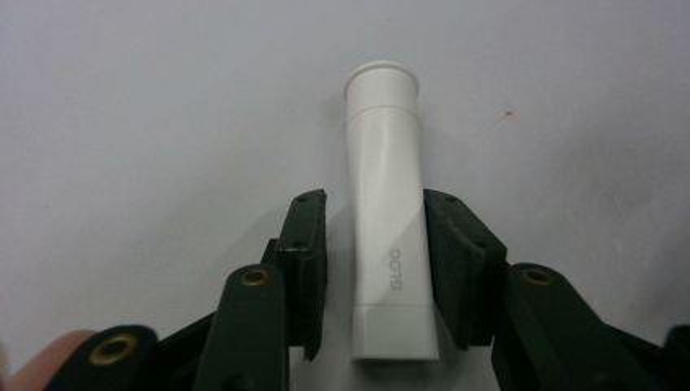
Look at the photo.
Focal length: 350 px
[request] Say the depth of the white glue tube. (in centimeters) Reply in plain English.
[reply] The camera is 7.4 centimetres from the white glue tube.
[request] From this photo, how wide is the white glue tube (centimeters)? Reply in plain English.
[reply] Maybe 1.6 centimetres.
